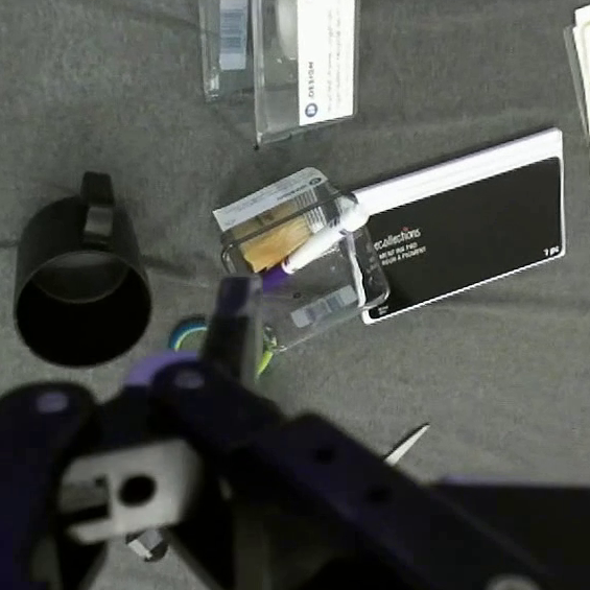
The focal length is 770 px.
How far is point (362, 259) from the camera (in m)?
0.63
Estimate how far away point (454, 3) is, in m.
0.57
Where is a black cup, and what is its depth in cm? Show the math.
Position in the image: (81, 286)
Opposite edges: (55, 203), (97, 363)
Size in the image = √((97 − 55)² + (363 − 203)²) = 165 px
True size ≈ 11.6 cm
Depth = focal length × true size ÷ size in the image = 770 × 11.6 ÷ 165 = 54.1 cm
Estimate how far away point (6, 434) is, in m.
0.10
